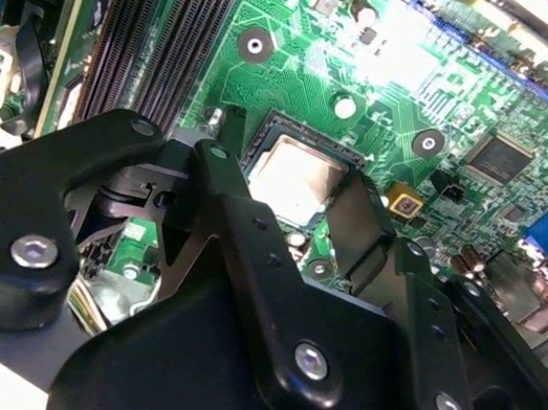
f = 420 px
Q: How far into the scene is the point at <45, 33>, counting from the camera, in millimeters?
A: Around 108 millimeters.
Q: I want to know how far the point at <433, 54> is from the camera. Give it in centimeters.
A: Around 13.9 centimeters.
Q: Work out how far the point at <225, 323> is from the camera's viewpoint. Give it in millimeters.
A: Around 71 millimeters.
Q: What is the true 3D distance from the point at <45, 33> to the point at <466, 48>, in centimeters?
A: Around 13.0 centimeters.
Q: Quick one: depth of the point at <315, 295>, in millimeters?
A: Around 89 millimeters.
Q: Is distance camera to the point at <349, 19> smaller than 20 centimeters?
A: Yes.
